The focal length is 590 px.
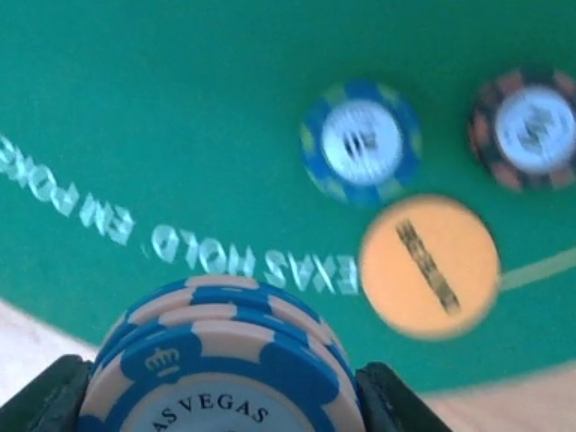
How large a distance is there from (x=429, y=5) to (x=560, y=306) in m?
0.119

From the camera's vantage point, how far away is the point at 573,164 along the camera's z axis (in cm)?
21.1

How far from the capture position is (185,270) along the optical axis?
221 mm

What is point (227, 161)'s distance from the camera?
0.713 ft

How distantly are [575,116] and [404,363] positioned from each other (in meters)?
0.105

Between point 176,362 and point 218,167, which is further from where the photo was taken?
point 218,167

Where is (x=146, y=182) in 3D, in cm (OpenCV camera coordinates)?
(-5.4, -1.3, 21.7)

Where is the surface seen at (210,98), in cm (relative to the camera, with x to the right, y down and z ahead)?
(-2.9, -4.4, 21.5)

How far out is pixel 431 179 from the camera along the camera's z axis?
0.220m

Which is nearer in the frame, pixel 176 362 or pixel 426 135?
pixel 176 362

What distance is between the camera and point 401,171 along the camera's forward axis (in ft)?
0.677

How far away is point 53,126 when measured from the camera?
21.4 centimetres

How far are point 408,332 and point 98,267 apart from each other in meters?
0.119

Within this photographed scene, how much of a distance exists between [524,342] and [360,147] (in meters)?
0.095

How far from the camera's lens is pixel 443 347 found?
0.226 m

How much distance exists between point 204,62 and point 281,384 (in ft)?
0.537

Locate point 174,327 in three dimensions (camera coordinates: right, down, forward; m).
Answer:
(-0.014, 0.014, 0.073)

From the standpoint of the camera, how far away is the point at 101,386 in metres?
0.071

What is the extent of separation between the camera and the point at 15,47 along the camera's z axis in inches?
8.31

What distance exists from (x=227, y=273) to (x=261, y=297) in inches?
5.56

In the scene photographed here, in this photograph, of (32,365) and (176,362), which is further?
(32,365)
